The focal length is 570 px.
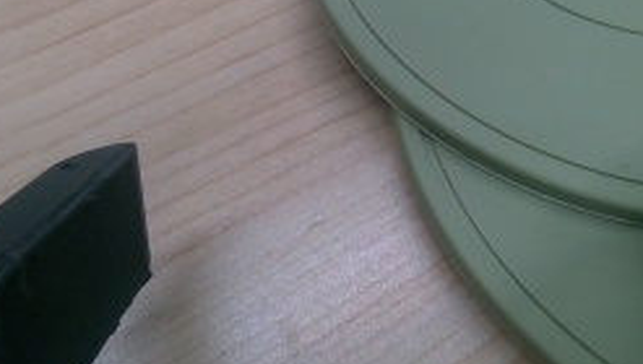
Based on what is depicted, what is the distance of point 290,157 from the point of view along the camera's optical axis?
122 millimetres

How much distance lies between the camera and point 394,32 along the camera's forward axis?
10.3 centimetres

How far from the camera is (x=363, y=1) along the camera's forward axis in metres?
0.11

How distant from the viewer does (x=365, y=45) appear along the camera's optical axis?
10.3 cm

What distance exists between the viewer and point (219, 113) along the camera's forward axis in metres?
0.13

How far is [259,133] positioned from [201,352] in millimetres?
46

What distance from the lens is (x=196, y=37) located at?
13.6 centimetres

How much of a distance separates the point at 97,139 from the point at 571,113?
0.10 m

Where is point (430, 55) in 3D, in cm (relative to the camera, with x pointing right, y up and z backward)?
(2.0, 2.3, -10.1)

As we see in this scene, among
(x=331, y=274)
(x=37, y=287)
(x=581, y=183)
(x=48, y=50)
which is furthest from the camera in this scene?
(x=48, y=50)

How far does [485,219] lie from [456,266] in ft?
0.05

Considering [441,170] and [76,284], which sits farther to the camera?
[441,170]

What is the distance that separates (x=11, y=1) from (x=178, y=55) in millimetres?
48

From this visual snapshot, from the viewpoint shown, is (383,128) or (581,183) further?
(383,128)

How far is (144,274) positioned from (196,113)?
4.8 cm

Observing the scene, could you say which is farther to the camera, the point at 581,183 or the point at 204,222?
the point at 204,222

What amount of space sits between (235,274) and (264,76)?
4.6 cm

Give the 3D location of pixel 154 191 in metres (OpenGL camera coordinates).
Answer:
(-0.034, -0.002, -0.120)

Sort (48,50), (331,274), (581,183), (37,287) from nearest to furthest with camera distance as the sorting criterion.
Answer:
(37,287) → (581,183) → (331,274) → (48,50)

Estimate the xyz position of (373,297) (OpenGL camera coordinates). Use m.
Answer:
(0.010, -0.022, -0.109)

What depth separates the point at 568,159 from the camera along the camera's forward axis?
0.09 m

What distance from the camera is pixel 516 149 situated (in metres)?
0.09

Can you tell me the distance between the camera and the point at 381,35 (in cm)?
10.3
